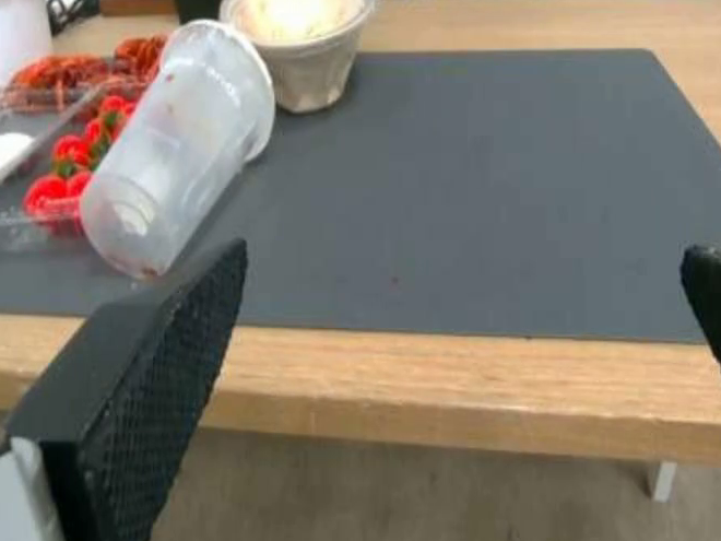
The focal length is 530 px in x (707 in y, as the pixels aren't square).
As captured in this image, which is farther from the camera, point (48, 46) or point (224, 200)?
point (48, 46)

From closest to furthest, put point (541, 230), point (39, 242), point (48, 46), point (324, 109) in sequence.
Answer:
1. point (541, 230)
2. point (39, 242)
3. point (324, 109)
4. point (48, 46)

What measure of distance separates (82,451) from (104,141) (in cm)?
40.0

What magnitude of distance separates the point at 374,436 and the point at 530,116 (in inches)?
10.93

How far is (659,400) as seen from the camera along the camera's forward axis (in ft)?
0.698

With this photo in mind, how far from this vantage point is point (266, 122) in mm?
393

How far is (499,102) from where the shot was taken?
453mm

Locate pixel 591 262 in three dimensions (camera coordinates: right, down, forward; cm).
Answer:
(12.8, -0.3, 28.1)

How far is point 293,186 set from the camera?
386 millimetres

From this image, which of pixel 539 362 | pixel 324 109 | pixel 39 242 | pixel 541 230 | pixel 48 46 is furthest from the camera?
pixel 48 46

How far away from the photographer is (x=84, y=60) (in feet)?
1.927

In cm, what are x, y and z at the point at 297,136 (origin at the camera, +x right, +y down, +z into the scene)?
(-5.1, -8.4, 44.8)

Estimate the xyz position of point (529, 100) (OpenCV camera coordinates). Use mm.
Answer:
(150, -113, 450)

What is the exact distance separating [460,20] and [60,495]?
0.673m

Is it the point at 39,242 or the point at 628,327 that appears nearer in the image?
the point at 628,327

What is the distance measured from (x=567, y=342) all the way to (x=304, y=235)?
0.554 feet

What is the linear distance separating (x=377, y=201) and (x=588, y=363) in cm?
16.8

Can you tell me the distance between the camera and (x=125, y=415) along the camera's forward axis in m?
0.074

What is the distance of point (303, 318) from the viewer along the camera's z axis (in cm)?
28.2

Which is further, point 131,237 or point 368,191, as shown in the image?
point 368,191

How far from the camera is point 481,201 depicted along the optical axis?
0.340 m

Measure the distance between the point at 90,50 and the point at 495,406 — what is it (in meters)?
0.693

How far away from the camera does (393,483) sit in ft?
3.609
